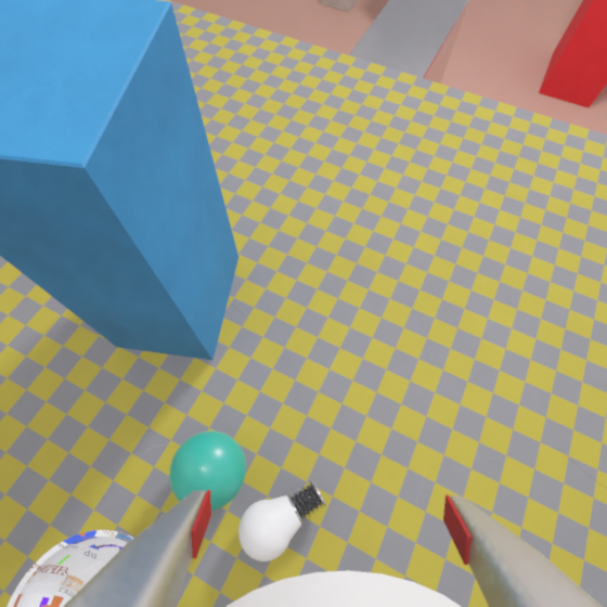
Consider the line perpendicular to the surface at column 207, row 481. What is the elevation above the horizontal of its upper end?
Approximately 68 degrees.
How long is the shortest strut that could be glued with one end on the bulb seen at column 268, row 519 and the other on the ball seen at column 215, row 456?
Approximately 0.4 inches.
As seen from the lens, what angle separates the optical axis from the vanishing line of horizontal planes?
Approximately 64 degrees.
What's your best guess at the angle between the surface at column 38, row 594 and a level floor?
Approximately 57 degrees.
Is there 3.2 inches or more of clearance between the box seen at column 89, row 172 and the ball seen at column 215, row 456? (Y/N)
N.
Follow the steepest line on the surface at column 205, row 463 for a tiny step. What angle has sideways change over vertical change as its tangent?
Approximately 81 degrees.
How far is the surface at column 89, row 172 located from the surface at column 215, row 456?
Approximately 6.0 inches.
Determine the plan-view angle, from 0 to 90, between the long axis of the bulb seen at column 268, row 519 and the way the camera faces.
Approximately 58 degrees.
